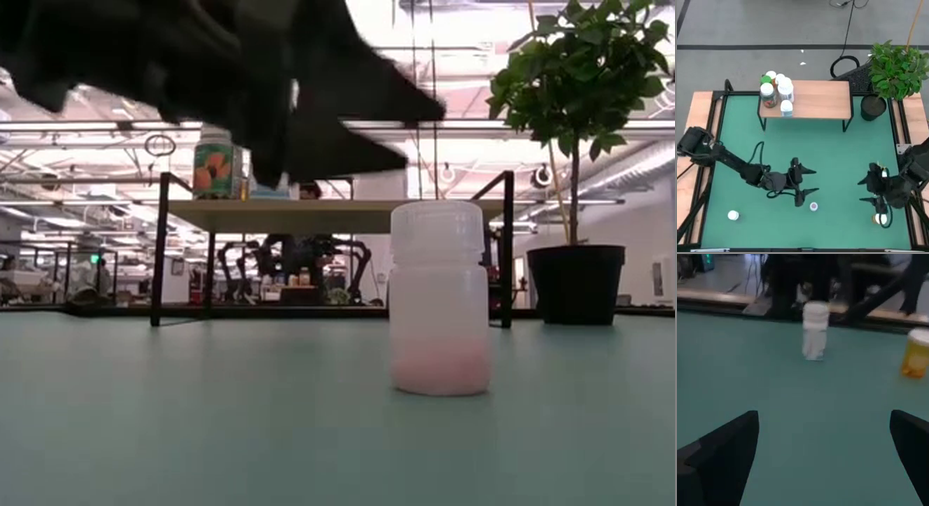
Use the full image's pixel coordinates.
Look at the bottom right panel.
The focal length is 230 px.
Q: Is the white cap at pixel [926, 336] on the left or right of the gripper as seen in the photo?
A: right
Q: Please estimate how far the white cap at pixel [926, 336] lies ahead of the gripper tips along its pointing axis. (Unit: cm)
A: 23.3 centimeters
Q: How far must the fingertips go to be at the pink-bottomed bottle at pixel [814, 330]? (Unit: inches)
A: 9.9 inches
